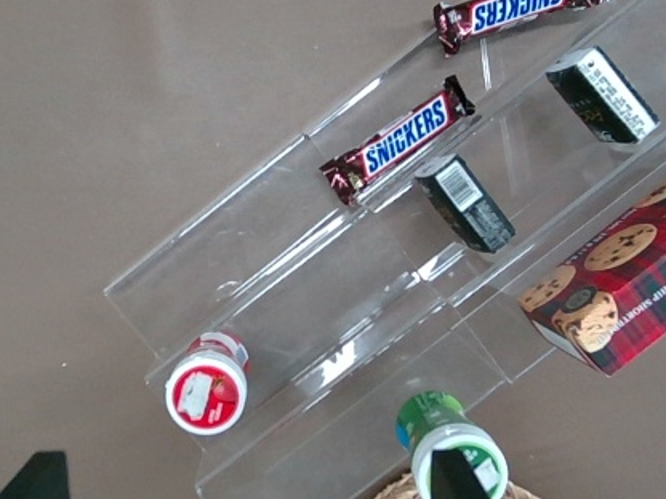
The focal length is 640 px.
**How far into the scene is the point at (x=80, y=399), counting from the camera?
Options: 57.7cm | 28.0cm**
57.7cm

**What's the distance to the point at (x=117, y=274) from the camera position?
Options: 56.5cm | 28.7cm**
56.5cm

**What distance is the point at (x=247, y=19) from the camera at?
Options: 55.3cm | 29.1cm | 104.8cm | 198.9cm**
55.3cm

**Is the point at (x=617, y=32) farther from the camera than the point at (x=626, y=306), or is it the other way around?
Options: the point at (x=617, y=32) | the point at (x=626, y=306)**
the point at (x=617, y=32)

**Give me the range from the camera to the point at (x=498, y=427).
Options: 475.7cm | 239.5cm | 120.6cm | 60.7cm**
60.7cm

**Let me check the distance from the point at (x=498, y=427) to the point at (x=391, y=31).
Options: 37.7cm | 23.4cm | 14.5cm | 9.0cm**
37.7cm

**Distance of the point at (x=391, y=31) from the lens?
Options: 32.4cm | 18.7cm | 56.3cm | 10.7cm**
56.3cm

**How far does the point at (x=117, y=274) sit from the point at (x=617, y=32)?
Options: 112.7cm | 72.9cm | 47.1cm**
47.1cm

